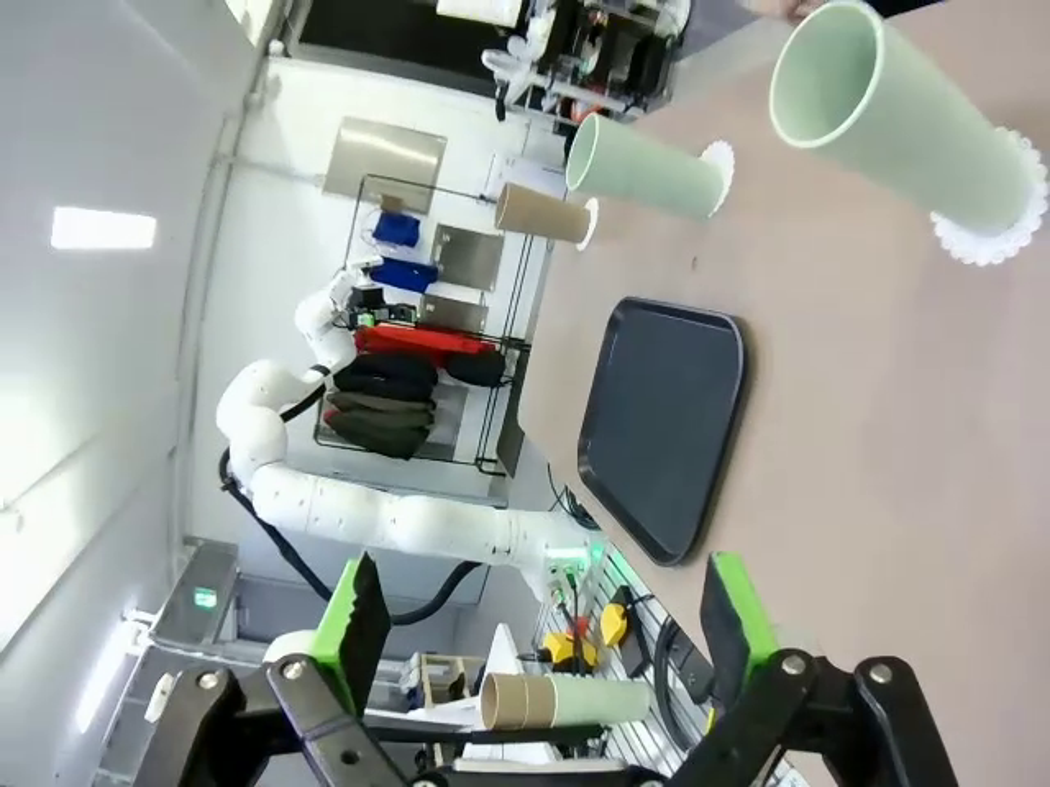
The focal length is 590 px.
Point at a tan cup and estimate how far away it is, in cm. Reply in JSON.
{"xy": [527, 212], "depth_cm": 96.2}
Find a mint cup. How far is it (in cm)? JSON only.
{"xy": [909, 115], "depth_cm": 20.5}
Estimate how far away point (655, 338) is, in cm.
70.1
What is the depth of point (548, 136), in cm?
416.5
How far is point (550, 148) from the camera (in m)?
4.194
